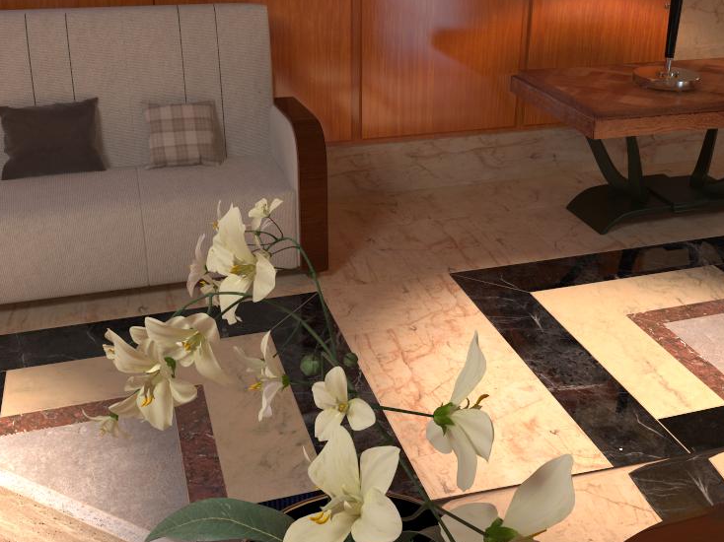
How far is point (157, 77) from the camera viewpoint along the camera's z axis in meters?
3.20

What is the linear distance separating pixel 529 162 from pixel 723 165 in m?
1.08

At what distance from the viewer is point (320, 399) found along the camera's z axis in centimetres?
82

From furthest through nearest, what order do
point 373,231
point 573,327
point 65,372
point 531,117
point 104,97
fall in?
point 531,117 > point 373,231 > point 104,97 > point 573,327 > point 65,372

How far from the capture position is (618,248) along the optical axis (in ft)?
11.5

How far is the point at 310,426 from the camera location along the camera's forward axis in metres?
2.48

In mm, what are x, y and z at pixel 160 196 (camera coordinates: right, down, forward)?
(-687, -256, 3006)

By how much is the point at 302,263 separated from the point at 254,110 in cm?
64

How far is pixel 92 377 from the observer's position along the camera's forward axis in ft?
8.86

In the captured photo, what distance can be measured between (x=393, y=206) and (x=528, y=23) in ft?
3.41

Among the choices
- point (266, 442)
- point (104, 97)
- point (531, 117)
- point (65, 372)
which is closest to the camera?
point (266, 442)

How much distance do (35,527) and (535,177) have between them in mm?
2862

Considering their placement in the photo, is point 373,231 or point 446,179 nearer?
point 373,231

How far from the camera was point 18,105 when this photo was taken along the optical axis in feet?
10.2

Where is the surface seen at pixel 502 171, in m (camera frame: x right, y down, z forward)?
(0.68, -0.48, 4.20)

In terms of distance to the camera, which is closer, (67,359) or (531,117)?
(67,359)

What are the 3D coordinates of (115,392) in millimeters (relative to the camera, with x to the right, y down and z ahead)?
(-717, 352, 2629)

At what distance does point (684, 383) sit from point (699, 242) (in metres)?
1.11

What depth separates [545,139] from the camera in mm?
4193

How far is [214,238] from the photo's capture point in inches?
41.1

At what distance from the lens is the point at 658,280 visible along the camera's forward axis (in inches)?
129

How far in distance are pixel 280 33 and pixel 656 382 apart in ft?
6.63

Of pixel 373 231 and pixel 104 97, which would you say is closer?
pixel 104 97
